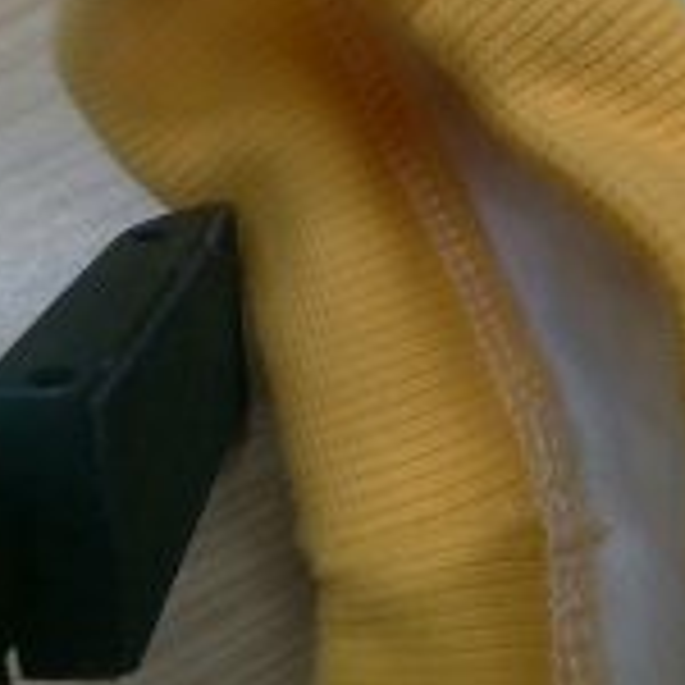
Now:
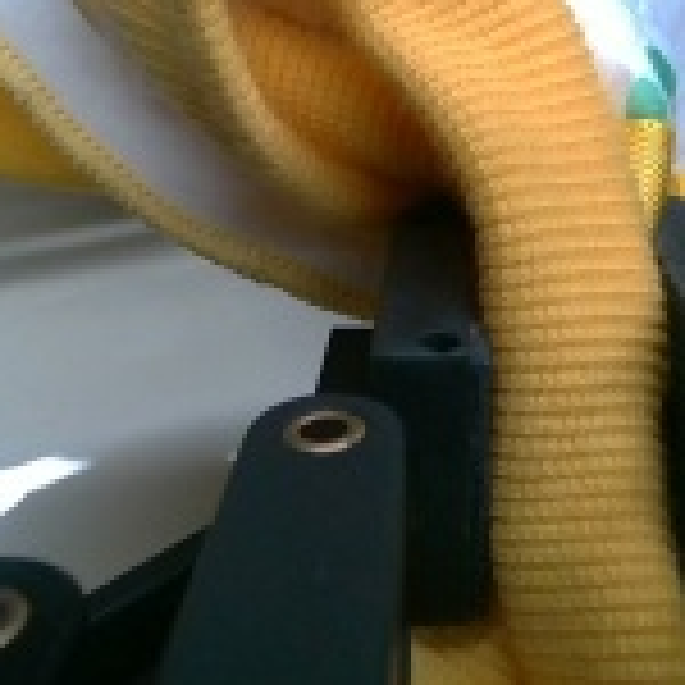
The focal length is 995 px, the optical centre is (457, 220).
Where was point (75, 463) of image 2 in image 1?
out of view
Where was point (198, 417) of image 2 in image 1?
out of view
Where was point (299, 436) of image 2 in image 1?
on the gripper
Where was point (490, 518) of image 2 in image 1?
moved
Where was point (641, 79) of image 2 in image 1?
moved
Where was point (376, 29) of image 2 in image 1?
moved
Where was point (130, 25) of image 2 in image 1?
moved
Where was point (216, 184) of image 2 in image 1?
moved
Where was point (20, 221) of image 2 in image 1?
out of view
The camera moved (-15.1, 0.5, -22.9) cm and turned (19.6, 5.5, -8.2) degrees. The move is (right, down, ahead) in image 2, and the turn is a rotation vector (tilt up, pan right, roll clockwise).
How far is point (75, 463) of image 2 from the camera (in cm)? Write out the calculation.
In image 1: out of view, so can't triangulate
Estimated depth ≈ 23.6 cm
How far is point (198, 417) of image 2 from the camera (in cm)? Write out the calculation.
In image 1: out of view, so can't triangulate
Estimated depth ≈ 25.1 cm
